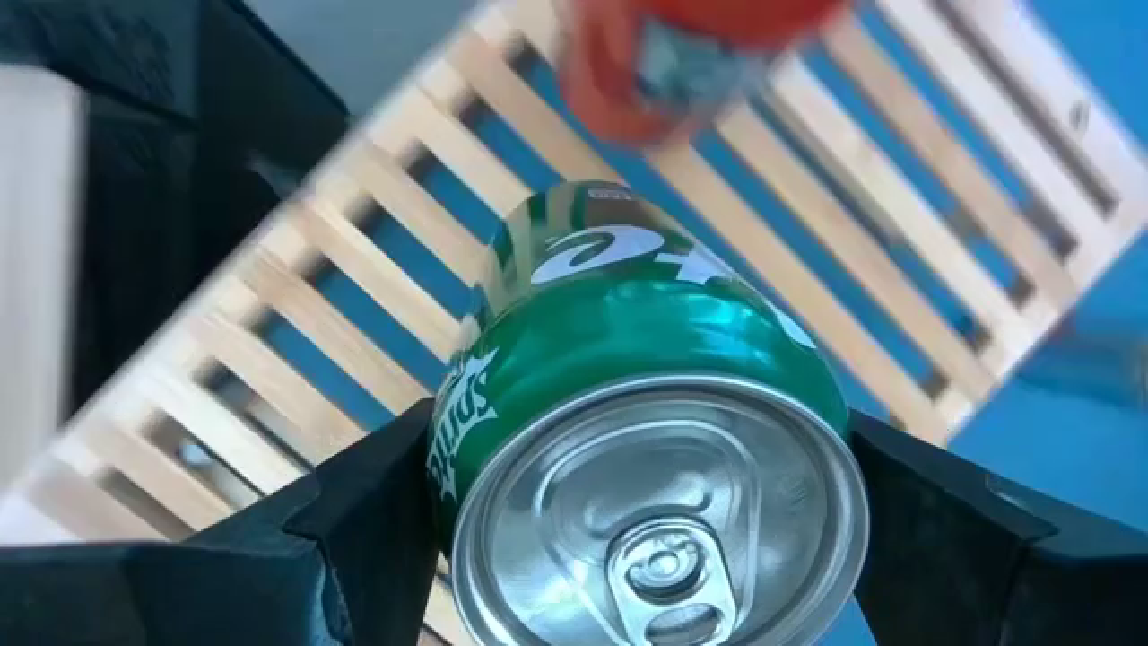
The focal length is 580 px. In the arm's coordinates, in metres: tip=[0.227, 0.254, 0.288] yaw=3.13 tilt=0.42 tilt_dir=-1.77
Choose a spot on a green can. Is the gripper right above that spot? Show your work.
Green can: pixel (637, 449)
Spot straight below the gripper: (633, 430)
Error right in the image ~ -0.005 m
Error up in the image ~ 0.001 m
Image right, in the arm's axes = (cos(yaw), sin(yaw)) = (cos(3.13), sin(3.13)) = (-1.000, 0.012)
Image up, in the arm's axes = (-sin(yaw), cos(yaw)) = (-0.012, -1.000)
Move = error right * image right + error up * image up = -0.005 * (-1.000, 0.012) + 0.001 * (-0.012, -1.000) = (0.005, -0.001) m
Target = tip + move = (0.227, 0.254) + (0.005, -0.001) = (0.232, 0.253) m
Length of the move = sqrt(0.005**2 + (-0.001)**2) = 0.005 m
Lined up (within 0.02 m)? 0.005 < 0.02, so yes
